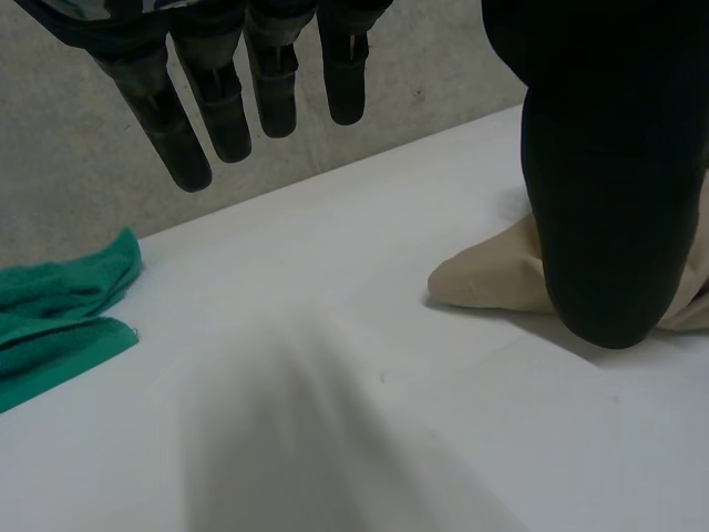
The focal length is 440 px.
Q1. Check whether the distance from the camera to the surface at (123,304) is below 90 centimetres. (yes/no)
A1. yes

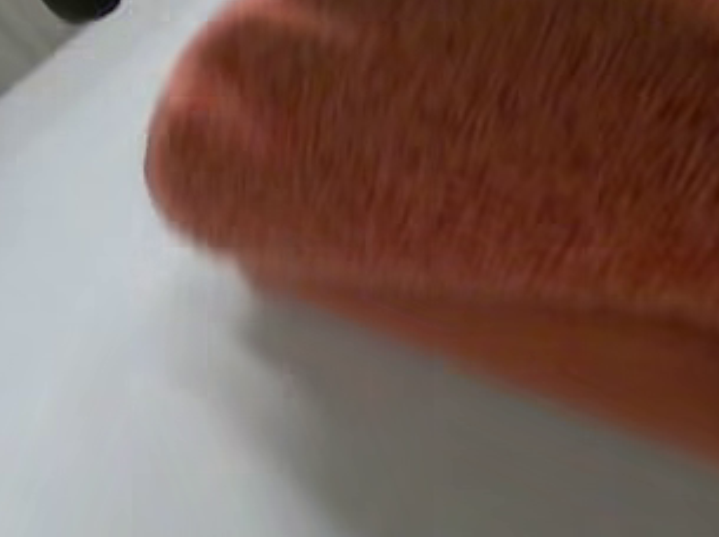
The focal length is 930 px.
Q2. Check whether the distance from the camera to the surface at (201,356) is below 10 centimetres. (yes/no)
A2. no

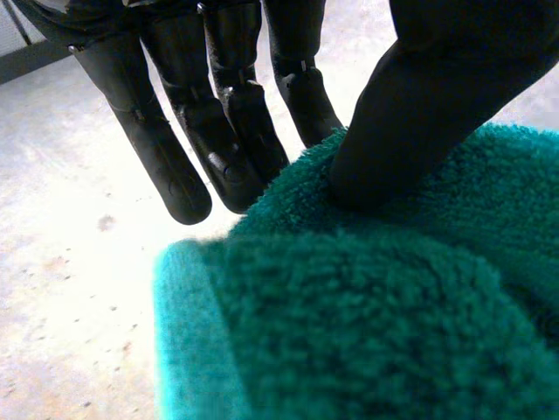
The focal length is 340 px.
Q3. Check whether the distance from the camera to the surface at (23,118) is below 200 centimetres. (yes/no)
A3. yes

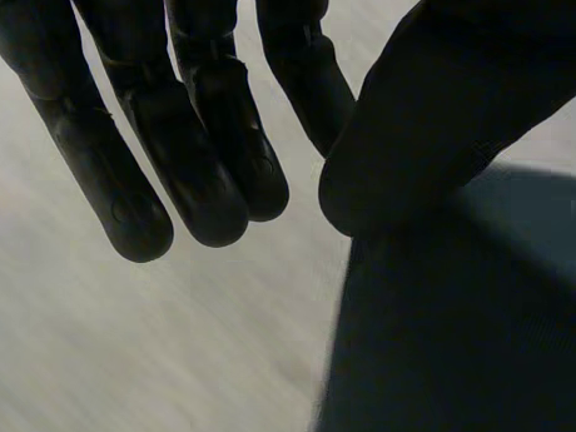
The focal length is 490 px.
Q4. Check whether the distance from the camera to the surface at (264,73) is below 30 centimetres. (yes/no)
A4. no

